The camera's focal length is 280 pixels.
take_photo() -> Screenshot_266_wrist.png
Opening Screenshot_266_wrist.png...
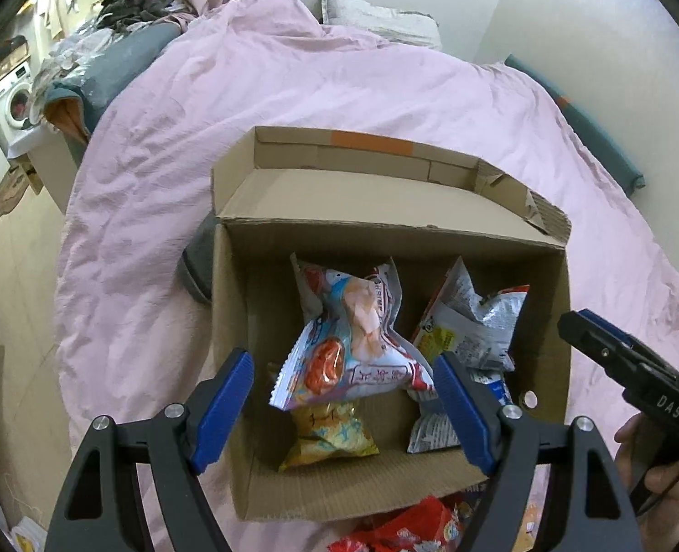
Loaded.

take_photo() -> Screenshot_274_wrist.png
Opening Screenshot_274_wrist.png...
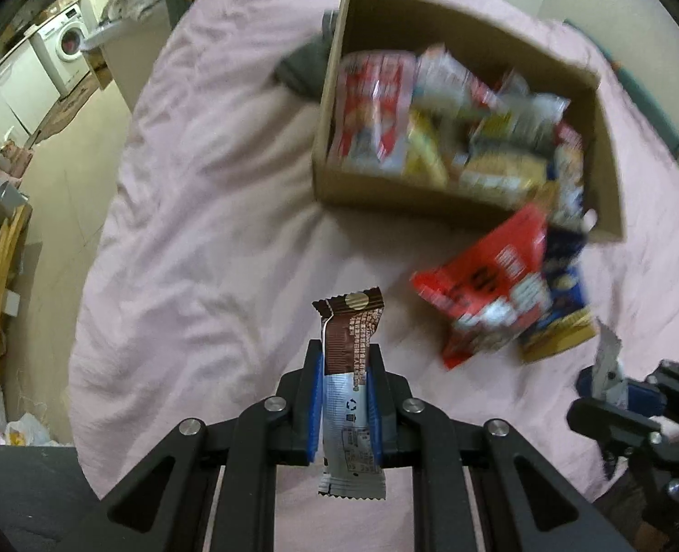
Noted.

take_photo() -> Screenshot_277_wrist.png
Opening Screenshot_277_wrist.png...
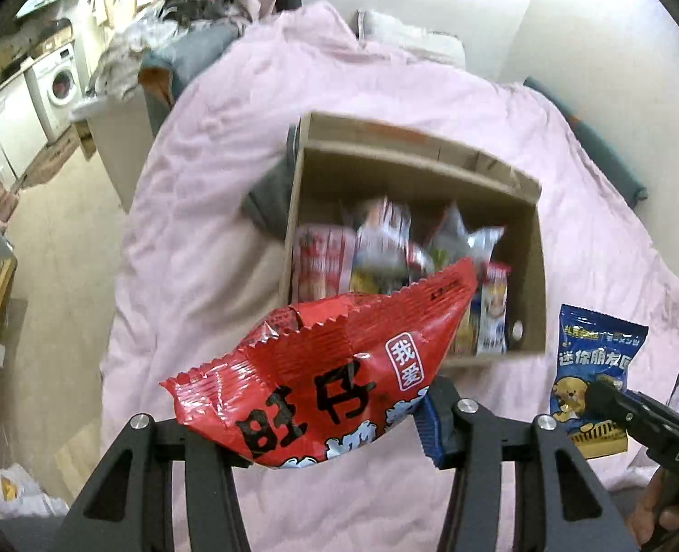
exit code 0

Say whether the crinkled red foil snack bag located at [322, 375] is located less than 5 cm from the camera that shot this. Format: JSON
{"answer": false}
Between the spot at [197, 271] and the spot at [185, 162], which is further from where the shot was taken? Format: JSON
{"answer": "spot at [185, 162]"}
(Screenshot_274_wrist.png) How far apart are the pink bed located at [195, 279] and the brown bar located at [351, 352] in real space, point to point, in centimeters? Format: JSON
{"answer_cm": 14.0}
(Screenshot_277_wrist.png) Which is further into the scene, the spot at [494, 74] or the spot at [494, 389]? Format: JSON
{"answer": "spot at [494, 74]"}
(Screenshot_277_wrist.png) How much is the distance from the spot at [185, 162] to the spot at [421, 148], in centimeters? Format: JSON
{"answer_cm": 36.7}
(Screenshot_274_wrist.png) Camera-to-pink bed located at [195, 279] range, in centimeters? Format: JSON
{"answer_cm": 18.9}
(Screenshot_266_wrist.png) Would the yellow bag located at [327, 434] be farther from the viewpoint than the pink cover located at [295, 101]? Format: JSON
{"answer": false}
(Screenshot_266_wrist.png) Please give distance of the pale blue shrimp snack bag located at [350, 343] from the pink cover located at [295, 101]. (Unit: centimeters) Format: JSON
{"answer_cm": 48.3}
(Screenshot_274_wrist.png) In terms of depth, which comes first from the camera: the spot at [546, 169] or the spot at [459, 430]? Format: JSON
{"answer": "spot at [459, 430]"}
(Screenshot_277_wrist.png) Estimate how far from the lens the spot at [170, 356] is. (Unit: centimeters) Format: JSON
{"answer_cm": 24.6}
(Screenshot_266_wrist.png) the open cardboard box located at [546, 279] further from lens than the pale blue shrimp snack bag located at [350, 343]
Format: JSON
{"answer": true}
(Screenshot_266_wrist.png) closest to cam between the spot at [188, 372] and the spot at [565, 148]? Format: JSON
{"answer": "spot at [188, 372]"}
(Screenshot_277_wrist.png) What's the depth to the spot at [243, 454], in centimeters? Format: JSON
{"answer_cm": 6.0}
